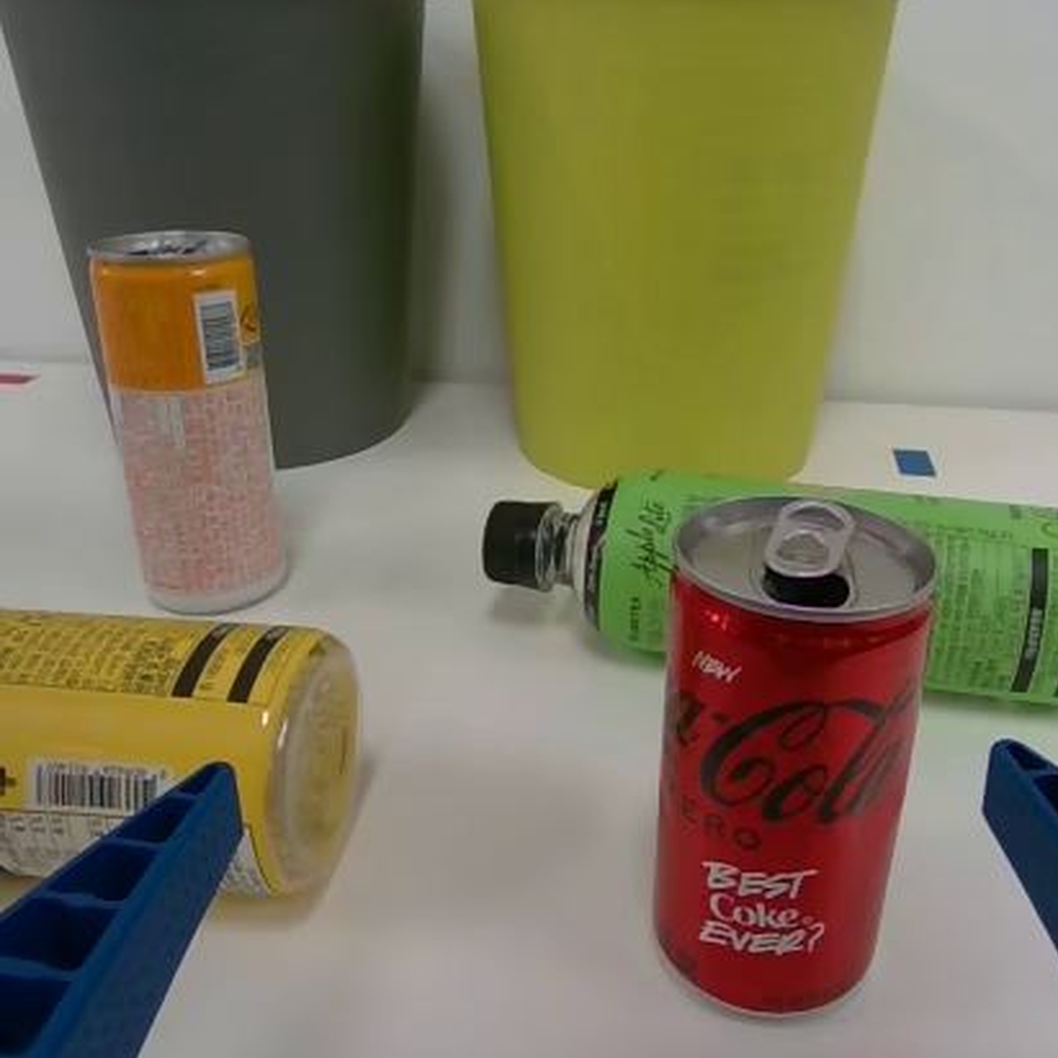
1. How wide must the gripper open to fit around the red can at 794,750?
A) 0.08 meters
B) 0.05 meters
B) 0.05 meters
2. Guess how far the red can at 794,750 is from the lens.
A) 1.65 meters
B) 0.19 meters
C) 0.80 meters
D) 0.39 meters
B) 0.19 meters
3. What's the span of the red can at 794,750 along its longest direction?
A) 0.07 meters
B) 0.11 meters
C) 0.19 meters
B) 0.11 meters
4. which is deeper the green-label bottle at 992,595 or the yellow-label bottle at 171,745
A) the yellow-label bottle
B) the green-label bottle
B) the green-label bottle
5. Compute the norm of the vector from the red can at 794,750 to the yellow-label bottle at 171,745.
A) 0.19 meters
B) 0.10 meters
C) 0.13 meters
C) 0.13 meters
